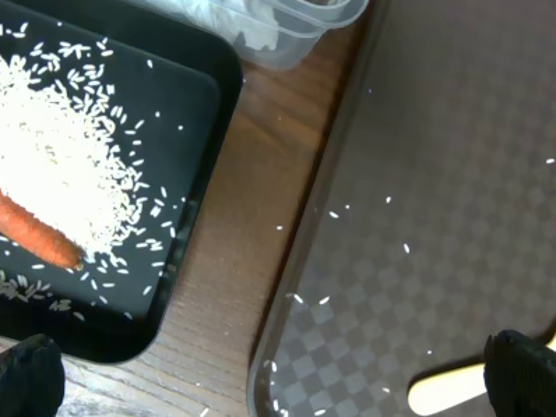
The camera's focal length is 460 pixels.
(1) How far should the hand move laterally to line up with the black tray at (185, 87)?
Solution: 5.3 cm left.
(2) Tell me the distance from the viewpoint to the black tray at (185, 87).
Solution: About 28.6 cm.
